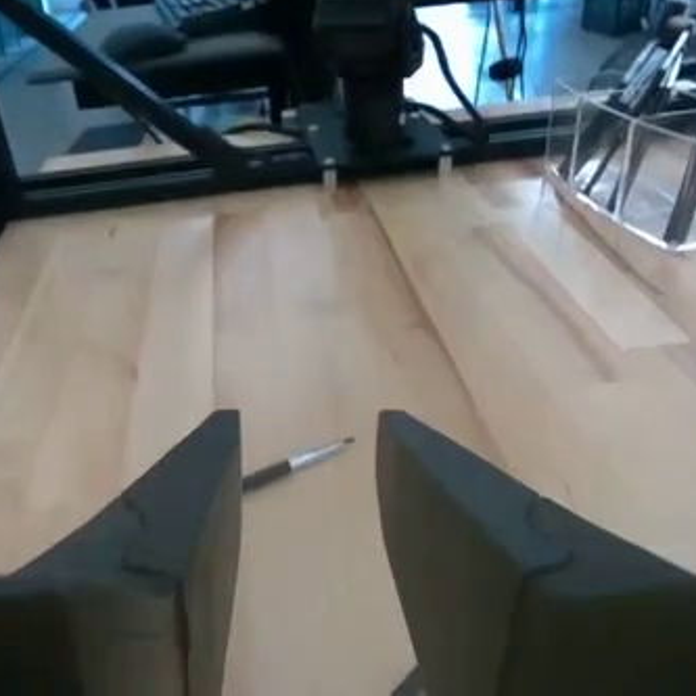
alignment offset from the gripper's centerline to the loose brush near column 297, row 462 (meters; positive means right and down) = 0.01, 0.13
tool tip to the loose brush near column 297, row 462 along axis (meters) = 0.19
